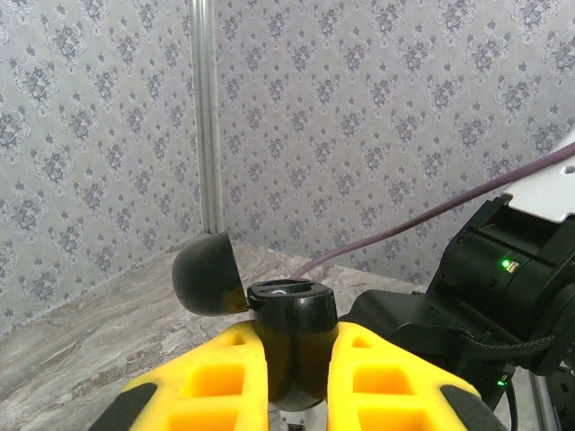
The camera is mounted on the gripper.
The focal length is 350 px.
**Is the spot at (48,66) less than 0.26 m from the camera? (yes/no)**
no

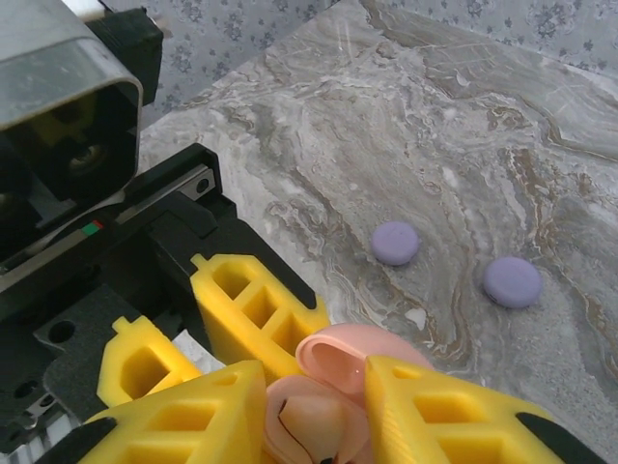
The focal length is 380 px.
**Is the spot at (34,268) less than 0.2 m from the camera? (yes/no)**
yes

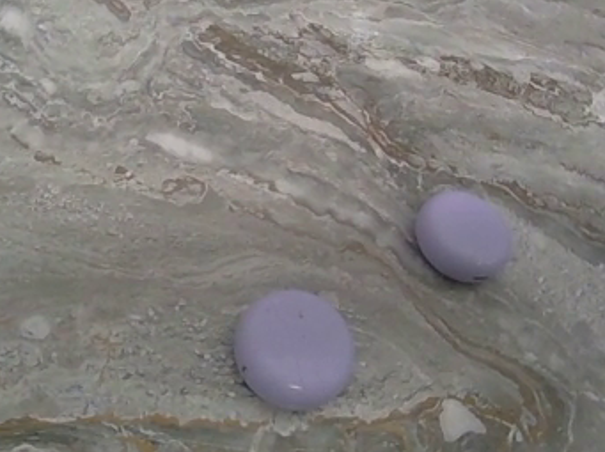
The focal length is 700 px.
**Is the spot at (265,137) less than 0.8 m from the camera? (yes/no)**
yes

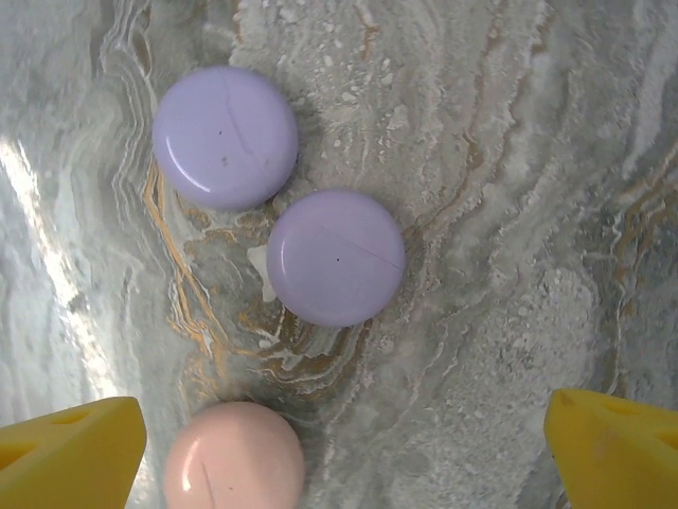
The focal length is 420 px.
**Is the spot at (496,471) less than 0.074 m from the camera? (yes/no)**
no

